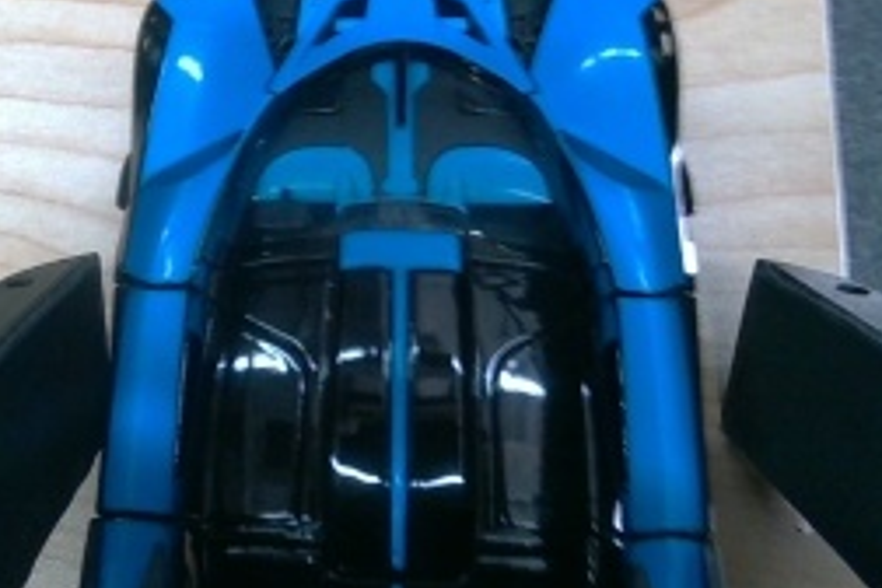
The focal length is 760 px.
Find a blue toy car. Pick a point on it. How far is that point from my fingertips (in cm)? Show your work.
Where the fingertips would meet: pixel (401, 306), depth ≈ 11.2 cm
Blue toy car: pixel (407, 491), depth ≈ 6.8 cm
Forward = object depth − fingertip depth = 6.8 − 11.2 = -4.4 cm
Right of the fingertips ≈ -0.3 cm
Down from the fingertips ≈ 1.4 cm
Total distance = √(forward² + right² + down²) = √((-4.4)² + (-0.3)² + 1.4²) = 4.6 cm
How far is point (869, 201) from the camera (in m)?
0.771
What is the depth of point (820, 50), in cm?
11.7
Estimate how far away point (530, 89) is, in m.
0.079
